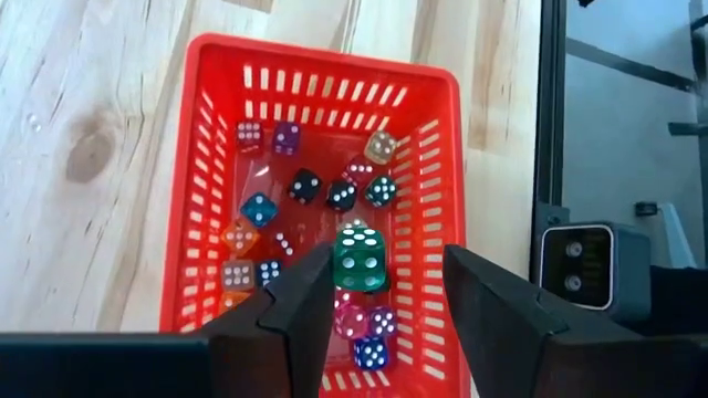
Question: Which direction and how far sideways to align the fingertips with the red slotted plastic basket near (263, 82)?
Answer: left by 0.053 m

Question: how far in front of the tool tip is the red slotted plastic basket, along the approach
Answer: 0.075 m

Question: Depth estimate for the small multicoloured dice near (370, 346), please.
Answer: 0.176 m

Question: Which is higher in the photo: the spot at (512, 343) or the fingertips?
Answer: the fingertips

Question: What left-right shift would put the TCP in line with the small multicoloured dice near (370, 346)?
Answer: left by 0.004 m

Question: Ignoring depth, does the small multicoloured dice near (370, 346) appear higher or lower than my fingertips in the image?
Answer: lower

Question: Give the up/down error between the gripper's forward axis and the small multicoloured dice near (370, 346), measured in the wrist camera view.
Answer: down by 0.072 m

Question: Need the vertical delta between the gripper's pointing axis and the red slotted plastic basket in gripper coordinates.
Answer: up by 0.051 m

